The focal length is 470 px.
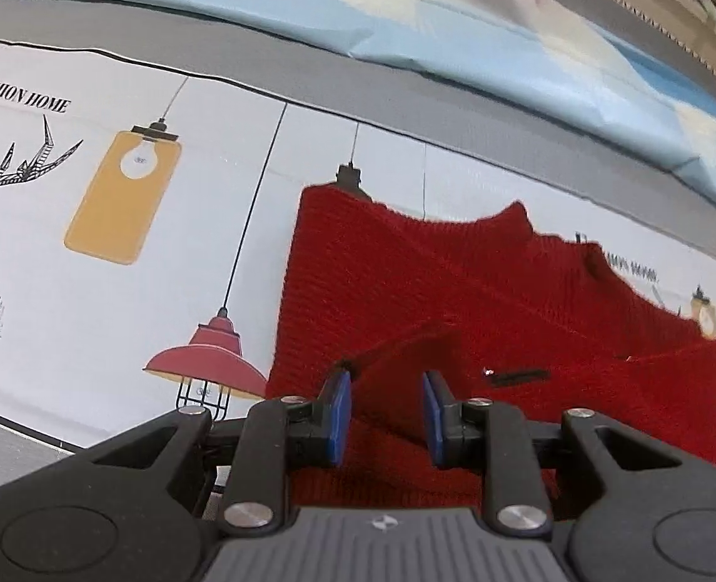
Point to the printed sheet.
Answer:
[58,250]

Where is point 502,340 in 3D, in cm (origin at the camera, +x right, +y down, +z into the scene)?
(10.6, 3.7, 33.1)

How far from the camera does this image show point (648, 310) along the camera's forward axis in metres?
0.388

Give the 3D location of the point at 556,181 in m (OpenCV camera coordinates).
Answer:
(0.213, -0.117, 0.459)

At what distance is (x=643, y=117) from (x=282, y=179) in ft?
1.706

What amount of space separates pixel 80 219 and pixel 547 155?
1.515 feet

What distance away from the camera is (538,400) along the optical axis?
0.297 m

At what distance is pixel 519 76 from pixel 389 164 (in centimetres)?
24.3

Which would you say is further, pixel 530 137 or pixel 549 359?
pixel 530 137

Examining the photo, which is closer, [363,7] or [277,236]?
[277,236]

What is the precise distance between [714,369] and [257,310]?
428mm

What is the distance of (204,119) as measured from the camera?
1.178 ft

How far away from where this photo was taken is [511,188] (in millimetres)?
431

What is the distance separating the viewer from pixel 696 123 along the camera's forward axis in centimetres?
62.1

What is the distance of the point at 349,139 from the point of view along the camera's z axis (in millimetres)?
398

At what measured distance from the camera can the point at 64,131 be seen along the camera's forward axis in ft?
1.026

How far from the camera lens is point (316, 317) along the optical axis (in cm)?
28.7

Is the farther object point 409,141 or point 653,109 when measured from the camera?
point 653,109
